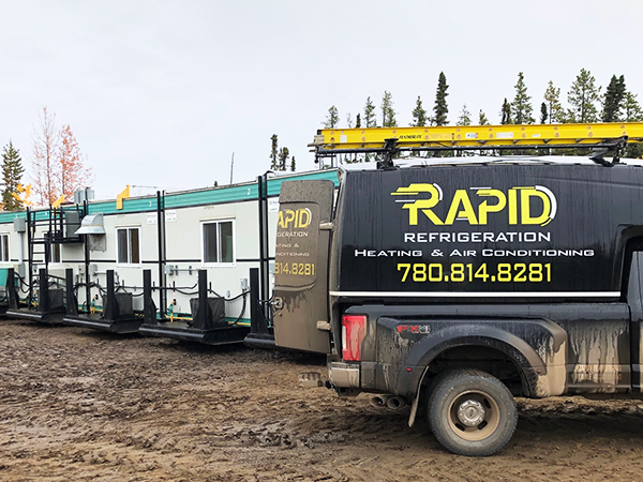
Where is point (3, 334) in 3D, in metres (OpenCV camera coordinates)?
(-7.56, 2.23, 15.17)

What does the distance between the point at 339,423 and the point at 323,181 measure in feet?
8.29

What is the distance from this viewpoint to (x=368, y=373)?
5601 millimetres

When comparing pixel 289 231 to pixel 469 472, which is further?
pixel 289 231

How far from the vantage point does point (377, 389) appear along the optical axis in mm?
5621

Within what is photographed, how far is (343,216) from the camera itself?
18.7ft

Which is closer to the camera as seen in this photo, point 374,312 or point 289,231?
point 374,312

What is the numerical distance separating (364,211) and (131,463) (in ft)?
9.84

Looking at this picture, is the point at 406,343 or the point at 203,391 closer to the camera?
the point at 406,343

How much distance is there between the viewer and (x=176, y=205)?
13.3 meters

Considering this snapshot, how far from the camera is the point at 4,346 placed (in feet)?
43.3

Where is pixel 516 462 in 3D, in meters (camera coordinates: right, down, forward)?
(1.62, 1.84, 5.38)

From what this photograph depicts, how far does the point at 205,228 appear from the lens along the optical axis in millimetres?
12701

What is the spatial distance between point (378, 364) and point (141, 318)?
378 inches

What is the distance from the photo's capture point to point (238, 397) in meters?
8.21

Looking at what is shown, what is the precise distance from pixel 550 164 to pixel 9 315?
52.5ft

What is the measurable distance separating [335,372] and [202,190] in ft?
25.3

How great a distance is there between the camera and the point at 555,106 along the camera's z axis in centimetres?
5660

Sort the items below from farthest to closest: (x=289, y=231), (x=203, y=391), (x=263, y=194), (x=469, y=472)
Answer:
(x=263, y=194) > (x=203, y=391) > (x=289, y=231) > (x=469, y=472)

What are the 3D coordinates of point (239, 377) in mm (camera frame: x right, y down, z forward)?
(-1243, 2070, 9717)

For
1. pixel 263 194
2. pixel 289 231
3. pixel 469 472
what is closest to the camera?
pixel 469 472

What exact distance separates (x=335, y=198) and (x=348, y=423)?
7.71 feet

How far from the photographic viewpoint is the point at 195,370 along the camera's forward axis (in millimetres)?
10423
